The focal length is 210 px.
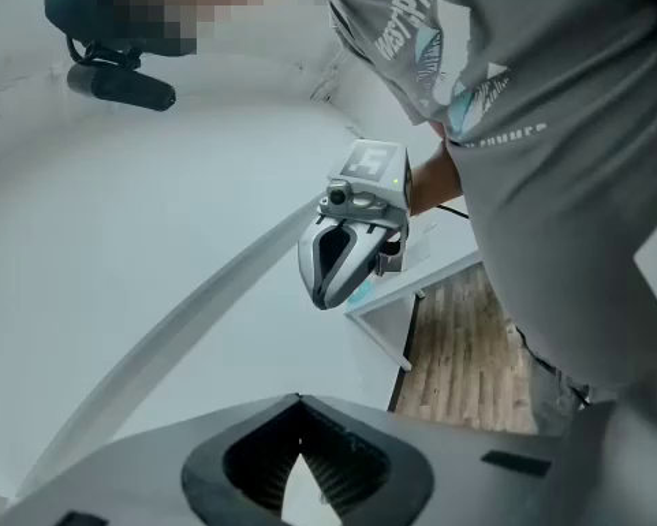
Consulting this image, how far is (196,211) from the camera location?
0.662 m

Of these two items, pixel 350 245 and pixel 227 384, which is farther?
pixel 227 384

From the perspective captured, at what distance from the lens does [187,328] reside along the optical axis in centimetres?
56.1

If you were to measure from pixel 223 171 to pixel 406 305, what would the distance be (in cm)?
134.4

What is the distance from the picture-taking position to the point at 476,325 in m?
1.018

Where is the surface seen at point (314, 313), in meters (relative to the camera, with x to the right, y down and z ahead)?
(-0.058, 0.223, 0.890)

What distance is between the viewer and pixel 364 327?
1.006 meters

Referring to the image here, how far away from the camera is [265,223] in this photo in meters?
0.836

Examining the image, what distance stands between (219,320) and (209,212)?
0.406 meters

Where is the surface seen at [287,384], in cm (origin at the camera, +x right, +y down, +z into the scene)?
(-14.7, 46.1, 68.5)

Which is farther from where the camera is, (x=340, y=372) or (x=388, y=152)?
(x=340, y=372)

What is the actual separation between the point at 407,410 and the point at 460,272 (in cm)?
101.1

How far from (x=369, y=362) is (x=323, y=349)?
0.978 ft

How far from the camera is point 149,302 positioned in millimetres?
454

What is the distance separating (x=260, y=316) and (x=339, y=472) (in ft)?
2.393

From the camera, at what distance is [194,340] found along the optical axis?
1.835 feet

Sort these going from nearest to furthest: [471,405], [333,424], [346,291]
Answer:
[333,424] → [346,291] → [471,405]

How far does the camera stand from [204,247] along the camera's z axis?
627mm

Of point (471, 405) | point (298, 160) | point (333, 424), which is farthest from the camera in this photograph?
point (298, 160)

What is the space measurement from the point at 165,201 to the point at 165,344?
50.8 centimetres

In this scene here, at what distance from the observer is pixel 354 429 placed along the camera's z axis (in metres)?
0.065

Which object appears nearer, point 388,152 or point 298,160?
point 388,152

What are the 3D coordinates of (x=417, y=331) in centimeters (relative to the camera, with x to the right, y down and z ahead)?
(60.0, 43.9, 129.1)
